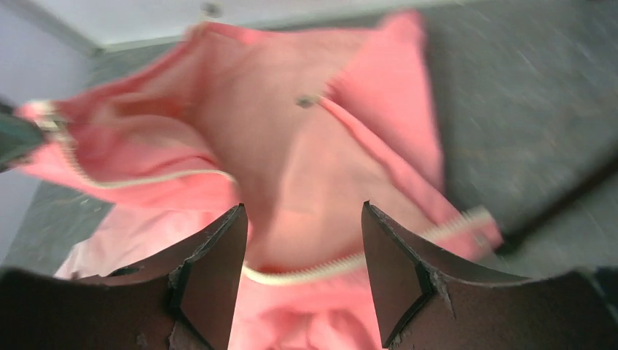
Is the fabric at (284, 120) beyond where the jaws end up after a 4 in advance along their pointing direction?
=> yes
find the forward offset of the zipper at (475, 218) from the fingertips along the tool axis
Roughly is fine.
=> 4 cm
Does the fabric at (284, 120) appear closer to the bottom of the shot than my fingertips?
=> no
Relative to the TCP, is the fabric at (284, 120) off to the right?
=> no
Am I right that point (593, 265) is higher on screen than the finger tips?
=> no
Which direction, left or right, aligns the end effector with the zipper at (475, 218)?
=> right
